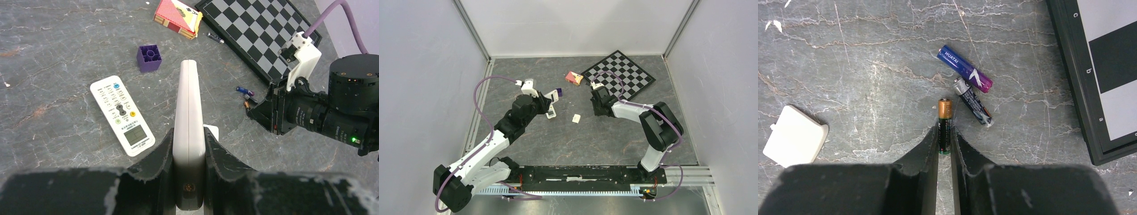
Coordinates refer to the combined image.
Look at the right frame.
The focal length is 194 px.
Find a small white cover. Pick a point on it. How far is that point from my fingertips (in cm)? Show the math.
Where the fingertips would meet: at (944, 130), depth ≈ 15.0 cm
Small white cover: at (794, 135), depth ≈ 14.8 cm
Forward = object depth − fingertip depth = 14.8 − 15.0 = -0.2 cm
Right of the fingertips ≈ -11.5 cm
Down from the fingertips ≈ 0.5 cm
Straight-line distance = √(forward² + right² + down²) = √((-0.2)² + (-11.5)² + 0.5²) = 11.5 cm
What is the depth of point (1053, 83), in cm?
14.4
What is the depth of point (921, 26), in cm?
13.3
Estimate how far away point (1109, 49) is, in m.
0.118
